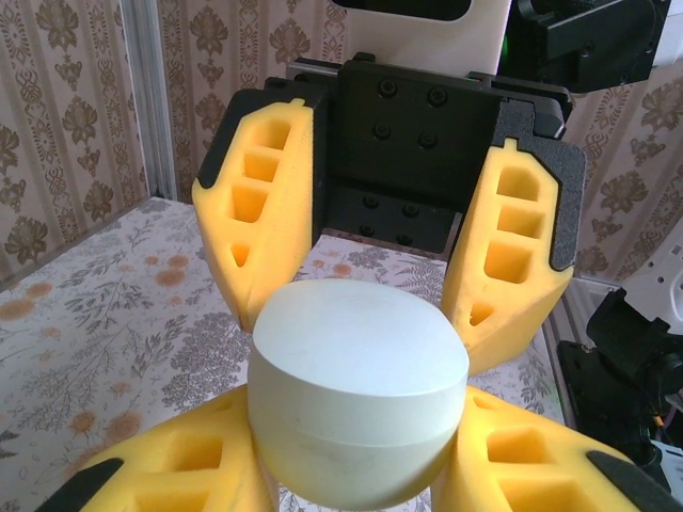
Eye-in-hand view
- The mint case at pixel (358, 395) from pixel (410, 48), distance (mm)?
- roughly 116 millimeters
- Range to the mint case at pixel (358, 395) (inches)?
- roughly 2.3 inches
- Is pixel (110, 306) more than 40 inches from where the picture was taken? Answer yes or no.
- no
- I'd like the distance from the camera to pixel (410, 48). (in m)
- roughly 0.133 meters
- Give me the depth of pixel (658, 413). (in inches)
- roughly 17.3 inches
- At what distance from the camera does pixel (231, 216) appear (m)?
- roughly 0.113 meters
